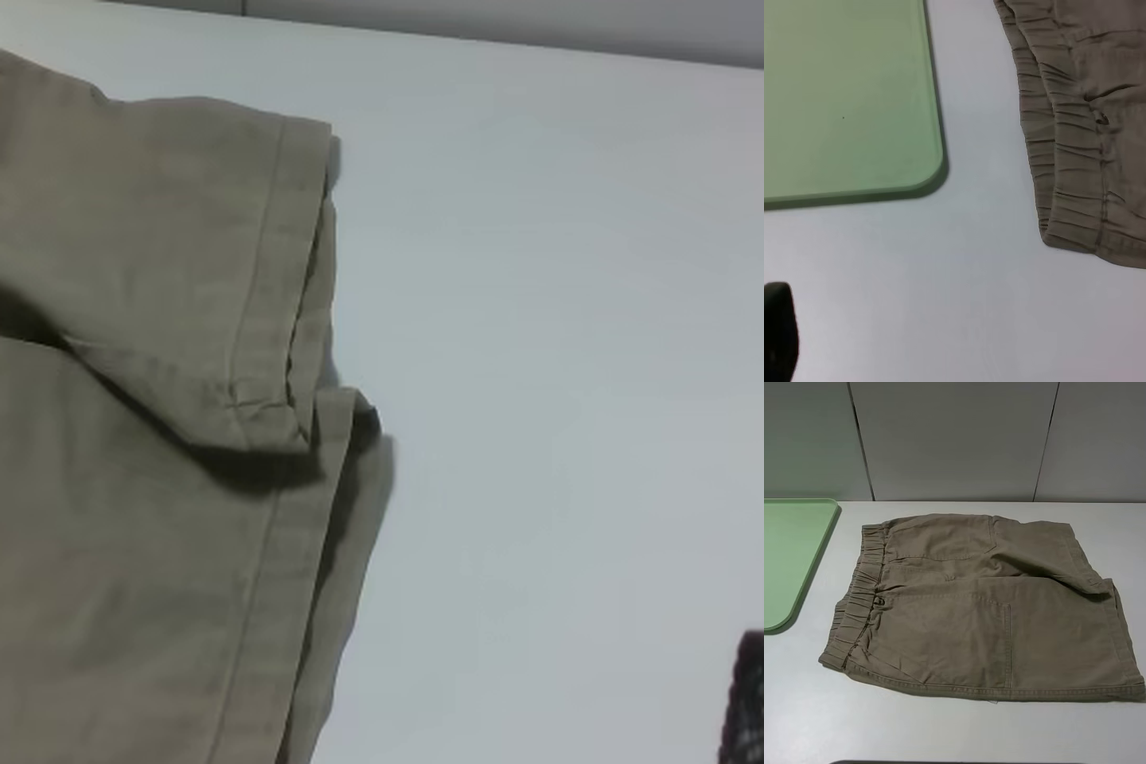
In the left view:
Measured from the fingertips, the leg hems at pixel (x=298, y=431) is 32.2 cm away.
